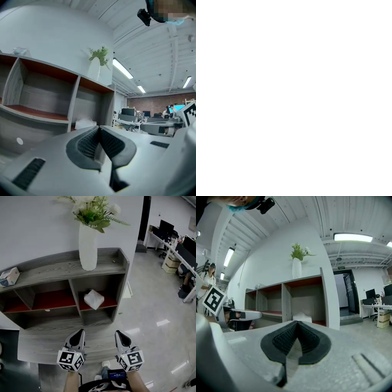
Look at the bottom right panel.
Question: Give me the direct distance from pixel (269,256) to the white pack at (302,318).
Answer: approximately 0.904m

Question: What is the depth value of the white pack at (302,318)?
Answer: approximately 0.327m

Question: How far from the camera would you say pixel (269,263) is?
Answer: approximately 0.686m

Question: distance camera pixel (269,256)
Answer: approximately 0.729m

Question: Of pixel (269,296) and pixel (256,276), which sits deeper in the scene?
Answer: pixel (256,276)

Question: How far would I have to move to get from pixel (256,276) to pixel (322,282) in a straight line?
Answer: approximately 0.885m

Question: Along the viewing direction, how far away is pixel (341,325)?
Answer: approximately 1.828m

